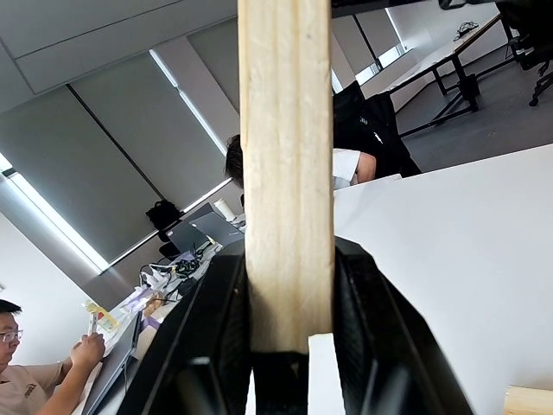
What is the depth value of the spot at pixel column 257, row 70? I need it in millimetres. No need to be exact. Reply in plain English.
Depth: 71 mm.
Guess how far the spot at pixel column 287, row 57 is from the lens. I need it in millimetres. No need to be exact. Reply in plain English.
Somewhere near 70 mm.
What's the z-distance of the spot at pixel column 412, row 207 from the camera? I need it in millimetres. No need to be exact. Reply in plain English.
Roughly 575 mm.
How far does the camera sit from the spot at pixel column 26, row 396? I need it in millimetres. No need to be exact. Reply in plain English.
818 mm.
